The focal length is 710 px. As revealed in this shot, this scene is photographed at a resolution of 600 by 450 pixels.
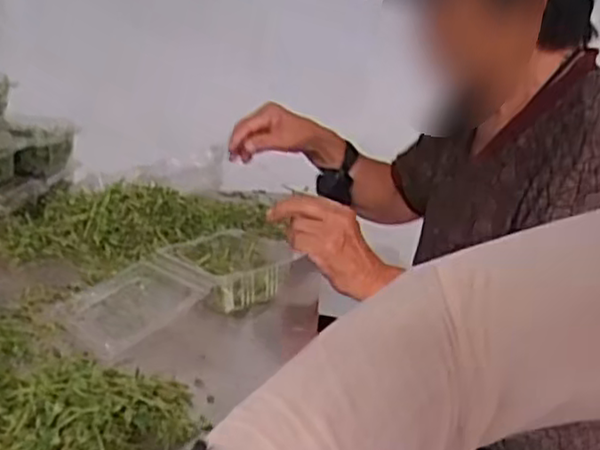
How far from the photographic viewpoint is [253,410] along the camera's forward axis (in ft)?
0.794

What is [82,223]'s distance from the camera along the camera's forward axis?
0.899m

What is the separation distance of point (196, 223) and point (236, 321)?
24.4cm

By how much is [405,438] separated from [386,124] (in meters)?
0.855

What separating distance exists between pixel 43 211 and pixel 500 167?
0.601 m

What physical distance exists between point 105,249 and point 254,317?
0.255 metres

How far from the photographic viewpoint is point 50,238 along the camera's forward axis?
89.1cm

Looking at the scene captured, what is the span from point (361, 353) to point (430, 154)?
2.573ft

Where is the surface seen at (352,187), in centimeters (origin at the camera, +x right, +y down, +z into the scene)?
(7.9, -5.7, 106.5)

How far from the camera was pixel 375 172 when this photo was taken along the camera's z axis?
3.506 ft

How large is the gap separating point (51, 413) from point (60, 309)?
243mm

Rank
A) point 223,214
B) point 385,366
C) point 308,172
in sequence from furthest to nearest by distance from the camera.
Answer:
1. point 308,172
2. point 223,214
3. point 385,366

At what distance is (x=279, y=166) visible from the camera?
42.04 inches

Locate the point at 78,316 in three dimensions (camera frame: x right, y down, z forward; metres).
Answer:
(-0.223, 0.092, 0.715)

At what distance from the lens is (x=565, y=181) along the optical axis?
0.707m

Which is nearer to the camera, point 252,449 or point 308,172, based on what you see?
point 252,449

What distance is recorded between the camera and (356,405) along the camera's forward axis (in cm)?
23.9

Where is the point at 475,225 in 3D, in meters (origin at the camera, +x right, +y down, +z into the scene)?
(0.209, 0.001, 0.840)

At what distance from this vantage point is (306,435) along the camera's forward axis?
0.756ft

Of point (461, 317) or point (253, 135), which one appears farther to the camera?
point (253, 135)

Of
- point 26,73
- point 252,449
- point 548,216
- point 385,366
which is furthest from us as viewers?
point 26,73

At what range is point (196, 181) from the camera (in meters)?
1.116

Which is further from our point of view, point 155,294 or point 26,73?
point 26,73
